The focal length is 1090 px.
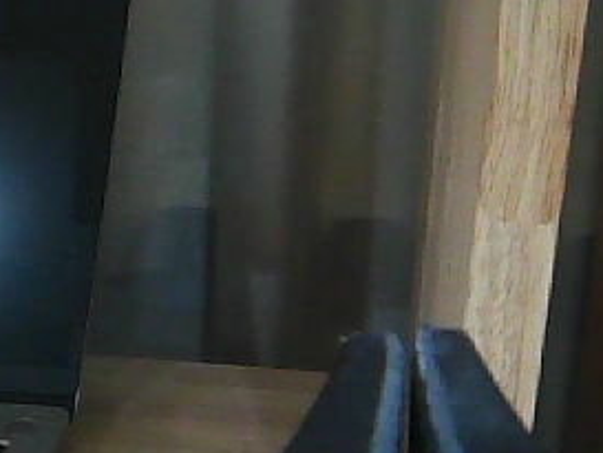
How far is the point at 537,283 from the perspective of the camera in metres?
0.273

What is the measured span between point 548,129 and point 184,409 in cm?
32.3

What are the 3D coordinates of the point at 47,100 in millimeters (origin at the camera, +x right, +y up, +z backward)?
(-116, 58, -516)

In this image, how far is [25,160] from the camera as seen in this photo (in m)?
0.514

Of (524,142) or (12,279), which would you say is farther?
(12,279)

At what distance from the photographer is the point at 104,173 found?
1.692 ft

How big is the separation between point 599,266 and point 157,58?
295 mm

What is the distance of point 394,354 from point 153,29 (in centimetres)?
51.2

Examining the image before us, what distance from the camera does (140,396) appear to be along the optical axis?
0.537 metres

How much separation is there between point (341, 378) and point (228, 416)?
1.404 ft

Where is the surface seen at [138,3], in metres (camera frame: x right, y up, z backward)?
(-0.087, 0.120, -0.594)

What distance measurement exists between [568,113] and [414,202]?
15.59 inches

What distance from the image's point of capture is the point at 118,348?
65.7 cm

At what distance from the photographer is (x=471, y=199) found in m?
0.281

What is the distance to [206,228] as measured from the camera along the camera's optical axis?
2.127ft

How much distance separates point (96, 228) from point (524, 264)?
28.8cm

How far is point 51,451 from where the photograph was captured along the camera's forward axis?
0.470 meters

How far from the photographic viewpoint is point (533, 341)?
0.900 feet

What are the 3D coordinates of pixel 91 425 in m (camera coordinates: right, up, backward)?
(-0.092, -0.087, -0.509)

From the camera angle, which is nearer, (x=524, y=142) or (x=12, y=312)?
(x=524, y=142)
